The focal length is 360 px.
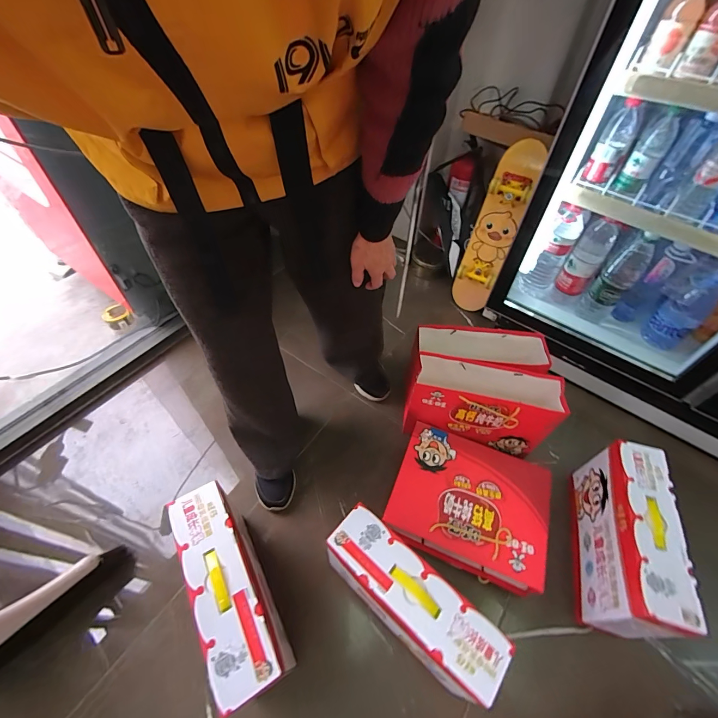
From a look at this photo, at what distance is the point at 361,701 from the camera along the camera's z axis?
2.360 feet

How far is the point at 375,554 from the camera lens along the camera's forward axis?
25.28 inches

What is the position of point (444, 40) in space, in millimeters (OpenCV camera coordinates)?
(66, -242, 257)

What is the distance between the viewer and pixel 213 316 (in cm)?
53.7

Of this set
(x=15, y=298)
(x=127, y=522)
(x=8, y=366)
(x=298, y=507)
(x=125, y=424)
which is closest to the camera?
(x=298, y=507)

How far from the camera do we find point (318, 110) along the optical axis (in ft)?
1.114

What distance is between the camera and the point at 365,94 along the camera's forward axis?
13.79 inches

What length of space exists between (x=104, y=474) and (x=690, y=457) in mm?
1600

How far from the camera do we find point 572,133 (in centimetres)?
74.2

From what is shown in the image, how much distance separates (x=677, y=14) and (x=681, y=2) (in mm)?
18

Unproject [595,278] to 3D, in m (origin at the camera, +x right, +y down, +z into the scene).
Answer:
(0.712, -0.245, 1.036)

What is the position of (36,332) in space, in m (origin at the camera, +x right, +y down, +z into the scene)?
(-1.101, -0.096, 1.250)

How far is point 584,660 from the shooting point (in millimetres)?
744

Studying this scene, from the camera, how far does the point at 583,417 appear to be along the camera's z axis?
3.852ft

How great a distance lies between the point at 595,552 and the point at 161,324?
132.6 centimetres

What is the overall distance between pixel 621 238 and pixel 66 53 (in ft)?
3.926

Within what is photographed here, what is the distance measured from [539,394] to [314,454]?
1.957ft

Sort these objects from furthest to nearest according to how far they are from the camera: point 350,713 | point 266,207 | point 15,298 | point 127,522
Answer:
point 127,522 → point 15,298 → point 350,713 → point 266,207

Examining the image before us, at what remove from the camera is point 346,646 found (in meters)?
0.771

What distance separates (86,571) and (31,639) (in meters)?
0.130

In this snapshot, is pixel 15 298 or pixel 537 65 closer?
pixel 537 65

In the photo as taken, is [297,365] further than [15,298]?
No

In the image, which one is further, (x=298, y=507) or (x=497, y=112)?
(x=497, y=112)
